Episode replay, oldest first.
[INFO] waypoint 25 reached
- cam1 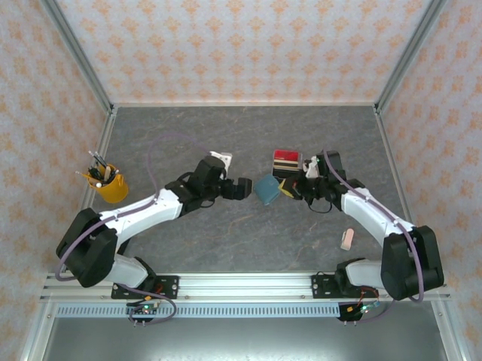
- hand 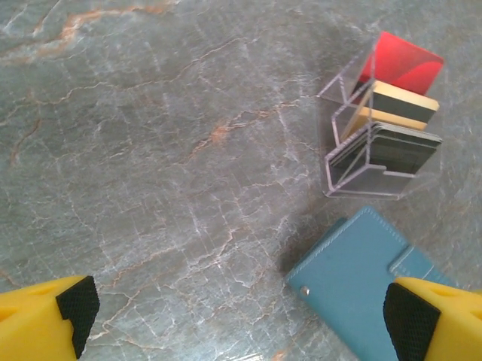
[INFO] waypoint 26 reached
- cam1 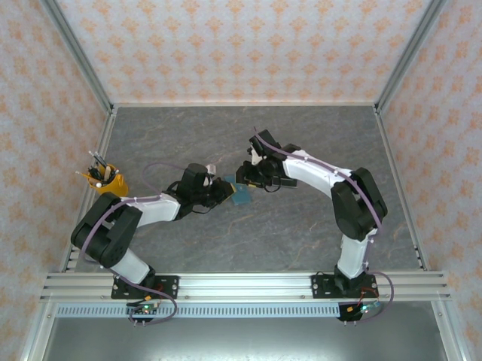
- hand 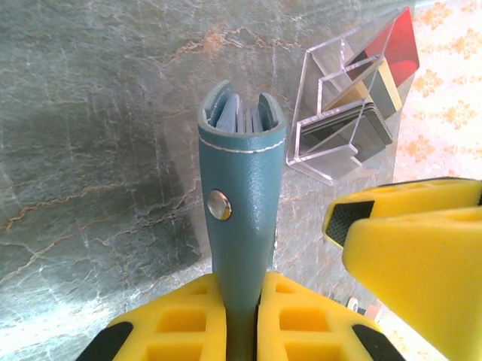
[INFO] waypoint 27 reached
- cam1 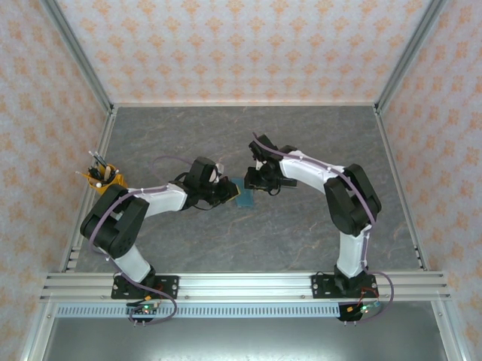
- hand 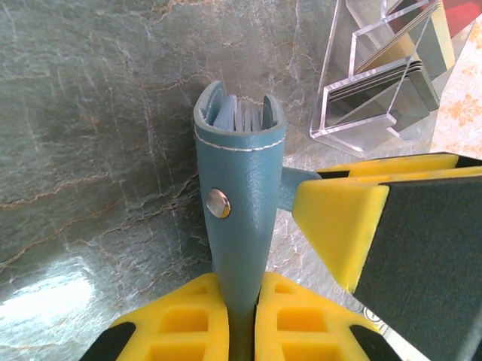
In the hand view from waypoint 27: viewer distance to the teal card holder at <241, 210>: 6.1 centimeters.
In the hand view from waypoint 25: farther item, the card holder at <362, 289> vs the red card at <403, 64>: The red card.
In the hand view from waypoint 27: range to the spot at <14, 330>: 9.0 centimeters.
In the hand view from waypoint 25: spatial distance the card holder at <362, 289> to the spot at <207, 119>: 16.0 centimeters.
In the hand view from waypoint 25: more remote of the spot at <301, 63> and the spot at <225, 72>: The spot at <301, 63>.
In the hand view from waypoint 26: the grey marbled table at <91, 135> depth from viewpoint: 10.9 centimeters.
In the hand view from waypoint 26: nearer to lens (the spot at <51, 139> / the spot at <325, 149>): The spot at <51, 139>.
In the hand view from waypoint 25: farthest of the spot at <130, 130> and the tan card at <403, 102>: The tan card at <403, 102>.
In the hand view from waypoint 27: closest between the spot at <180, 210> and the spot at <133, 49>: The spot at <133, 49>.
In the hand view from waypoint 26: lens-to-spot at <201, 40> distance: 14.7 centimeters.
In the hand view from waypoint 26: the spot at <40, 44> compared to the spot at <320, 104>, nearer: The spot at <40, 44>.
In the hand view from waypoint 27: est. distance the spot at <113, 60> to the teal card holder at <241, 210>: 7.1 centimeters.
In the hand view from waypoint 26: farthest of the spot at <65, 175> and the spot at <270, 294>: The spot at <65, 175>.
